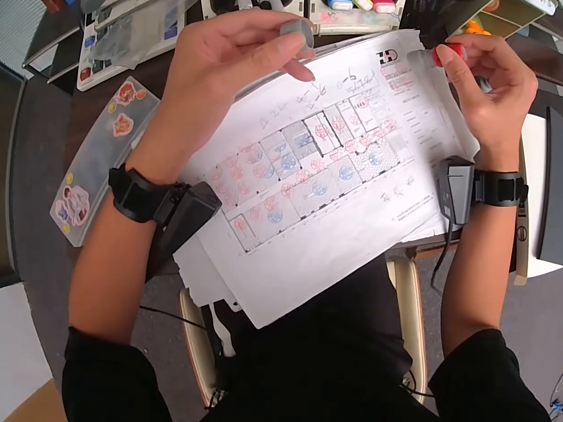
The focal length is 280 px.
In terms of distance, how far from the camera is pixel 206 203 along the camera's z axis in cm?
22.5

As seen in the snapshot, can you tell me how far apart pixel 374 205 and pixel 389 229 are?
0.095ft

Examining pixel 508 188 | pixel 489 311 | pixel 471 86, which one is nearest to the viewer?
pixel 471 86

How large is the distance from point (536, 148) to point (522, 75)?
1.116ft

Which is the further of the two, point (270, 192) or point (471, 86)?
point (270, 192)

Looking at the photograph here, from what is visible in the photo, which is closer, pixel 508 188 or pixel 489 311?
pixel 508 188

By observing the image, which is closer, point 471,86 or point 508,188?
point 471,86

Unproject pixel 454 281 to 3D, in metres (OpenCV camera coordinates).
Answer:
(0.205, 0.085, 0.282)

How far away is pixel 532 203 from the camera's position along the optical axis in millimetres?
345

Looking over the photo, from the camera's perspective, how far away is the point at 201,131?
202 millimetres

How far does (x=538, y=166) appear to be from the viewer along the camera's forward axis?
34.2 cm

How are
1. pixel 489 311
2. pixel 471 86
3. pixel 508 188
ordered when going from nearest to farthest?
pixel 471 86 < pixel 508 188 < pixel 489 311

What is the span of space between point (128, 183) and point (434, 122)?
30.5 cm

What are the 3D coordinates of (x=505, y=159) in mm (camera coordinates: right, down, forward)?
(209, -53, 200)

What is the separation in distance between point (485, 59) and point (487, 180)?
12.6cm

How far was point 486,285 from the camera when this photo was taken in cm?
24.7

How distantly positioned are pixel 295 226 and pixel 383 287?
34.1 cm

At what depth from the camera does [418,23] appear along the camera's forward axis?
261mm

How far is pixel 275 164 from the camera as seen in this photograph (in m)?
0.264

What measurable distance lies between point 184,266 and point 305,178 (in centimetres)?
15.1

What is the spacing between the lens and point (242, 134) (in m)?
0.265

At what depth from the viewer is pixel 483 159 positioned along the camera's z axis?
0.222 meters

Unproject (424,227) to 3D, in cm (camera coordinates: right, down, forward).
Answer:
(15.3, 1.7, 27.3)
